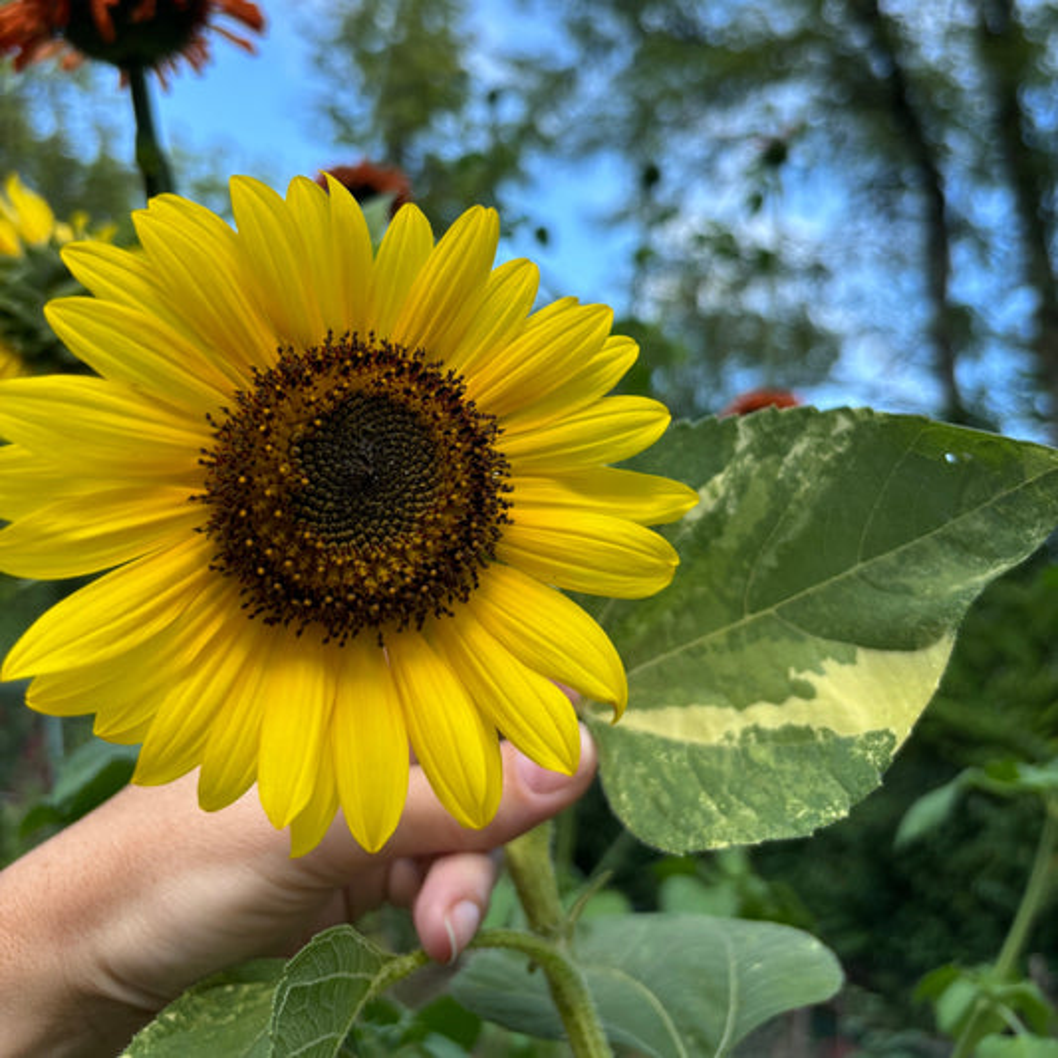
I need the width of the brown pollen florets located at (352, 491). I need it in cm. approx. 6.5 cm
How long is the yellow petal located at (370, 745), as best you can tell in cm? approx. 4.3 cm
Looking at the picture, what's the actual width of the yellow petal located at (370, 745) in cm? approx. 1.5 cm
